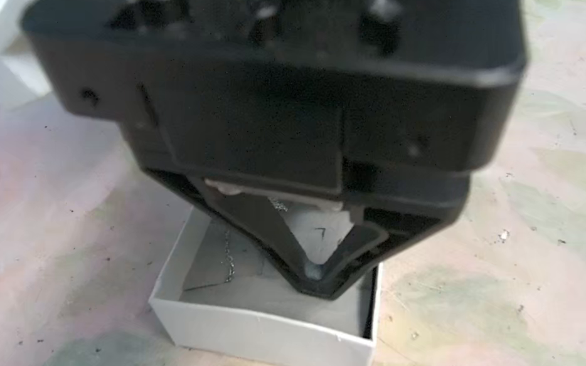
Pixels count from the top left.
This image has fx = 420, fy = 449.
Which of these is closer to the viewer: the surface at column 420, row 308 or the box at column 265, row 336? The box at column 265, row 336.
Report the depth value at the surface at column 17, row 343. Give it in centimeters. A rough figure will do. About 16 cm.
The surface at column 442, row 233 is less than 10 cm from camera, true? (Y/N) N.
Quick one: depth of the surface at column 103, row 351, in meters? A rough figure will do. About 0.16 m.
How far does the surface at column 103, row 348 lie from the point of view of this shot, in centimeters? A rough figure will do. About 16 cm.
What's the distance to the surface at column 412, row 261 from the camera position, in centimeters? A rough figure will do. About 17 cm.
